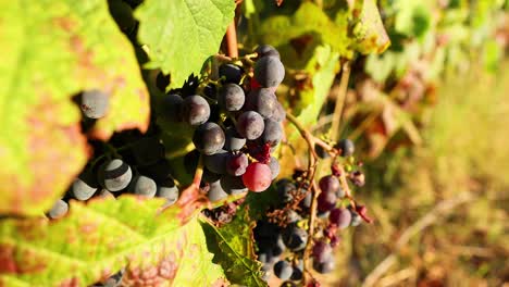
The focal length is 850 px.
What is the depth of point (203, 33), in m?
0.348
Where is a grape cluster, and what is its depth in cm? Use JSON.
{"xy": [234, 123], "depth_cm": 36.3}
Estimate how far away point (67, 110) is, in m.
0.277
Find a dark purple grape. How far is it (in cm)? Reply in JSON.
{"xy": [209, 138], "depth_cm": 34.9}
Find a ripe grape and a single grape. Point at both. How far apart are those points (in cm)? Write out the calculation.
Ripe grape: at (114, 175), depth ≈ 35.6 cm
Single grape: at (147, 150), depth ≈ 37.5 cm
Difference in the image plane ≈ 1.5 cm
Depth difference = 37.5 − 35.6 = 1.9 cm
Total distance = √(difference in the image plane² + depth difference²) = √(1.5² + 1.9²) = 2.4 cm
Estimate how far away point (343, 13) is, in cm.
46.5
